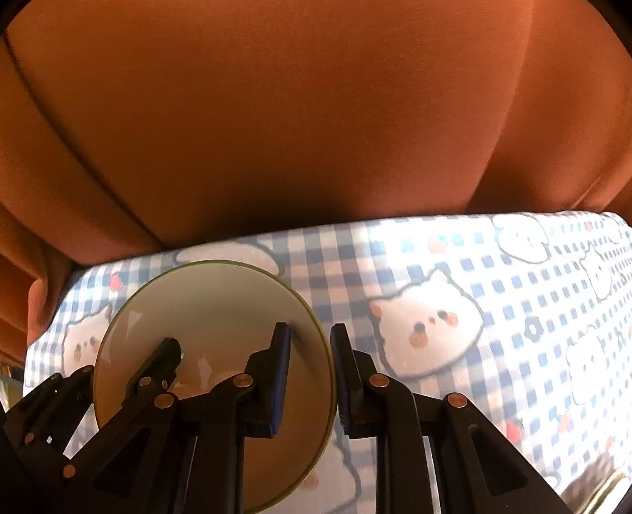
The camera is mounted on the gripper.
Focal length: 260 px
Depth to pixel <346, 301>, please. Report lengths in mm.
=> 205 mm
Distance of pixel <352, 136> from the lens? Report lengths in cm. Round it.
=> 17 cm
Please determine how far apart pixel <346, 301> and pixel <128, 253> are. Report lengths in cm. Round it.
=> 23 cm
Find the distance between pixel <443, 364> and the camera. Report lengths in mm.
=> 170 mm
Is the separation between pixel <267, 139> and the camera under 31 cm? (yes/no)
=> yes
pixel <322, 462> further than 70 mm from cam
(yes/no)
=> yes
